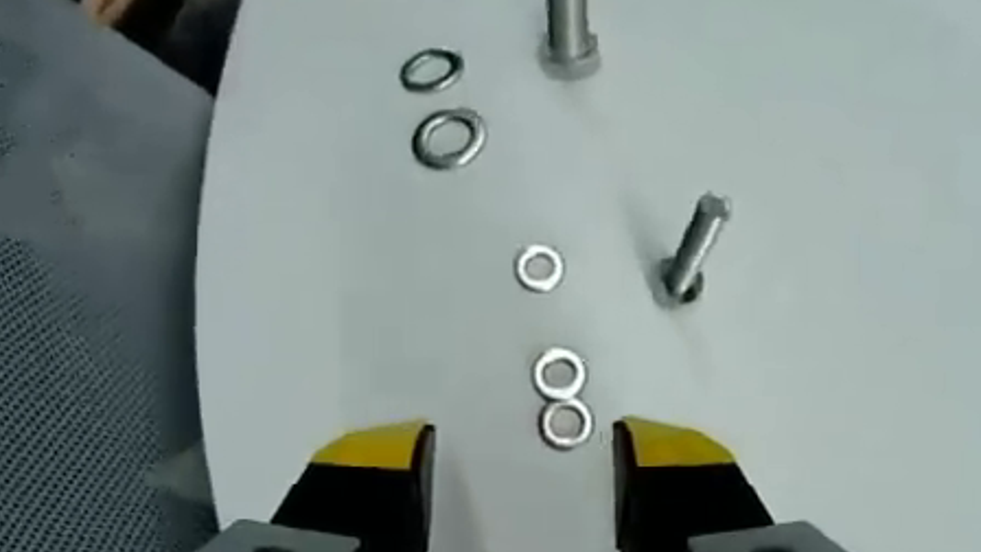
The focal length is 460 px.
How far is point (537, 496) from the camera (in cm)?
13.7
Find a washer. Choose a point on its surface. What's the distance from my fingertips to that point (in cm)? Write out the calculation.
Where the fingertips would meet: pixel (544, 408), depth: about 12.8 cm
Washer: pixel (441, 161), depth: about 20.9 cm
Ahead = object depth - fingertip depth = 20.9 - 12.8 = 8.1 cm
Right of the fingertips: about -4.1 cm
Down from the fingertips: about -8.2 cm
Total distance = sqrt(ahead^2 + right^2 + down^2) = sqrt(8.1^2 + (-4.1)^2 + (-8.2)^2) = 12.2 cm
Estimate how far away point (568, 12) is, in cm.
19.7
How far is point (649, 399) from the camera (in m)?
0.148
